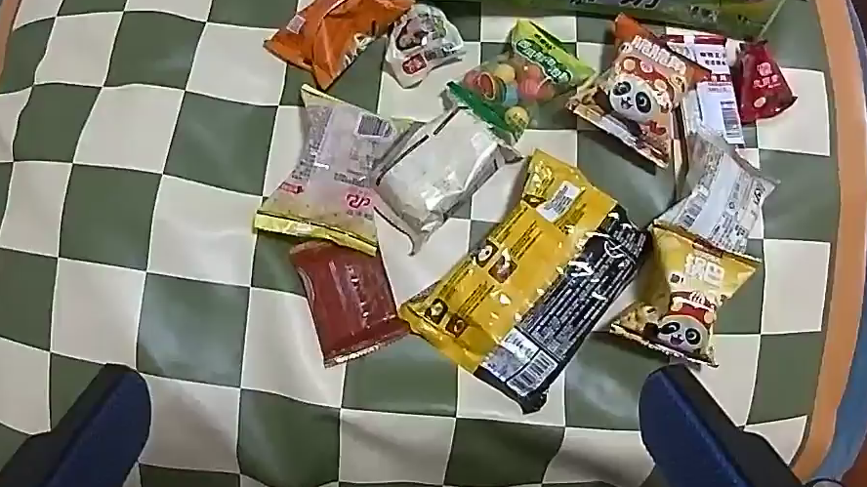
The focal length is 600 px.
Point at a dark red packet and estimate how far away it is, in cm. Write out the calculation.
Pixel: (341, 325)
Endpoints: (309, 306), (388, 281)
Apparent size = sqrt((388 - 309)^2 + (306 - 281)^2) = 83 px
Actual size ≈ 5.5 cm
Depth = focal length * actual size / apparent size = 600 * 5.5 / 83 = 39.8 cm
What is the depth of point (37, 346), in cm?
40.4
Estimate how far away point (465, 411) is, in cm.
35.1
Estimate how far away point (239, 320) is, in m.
0.395
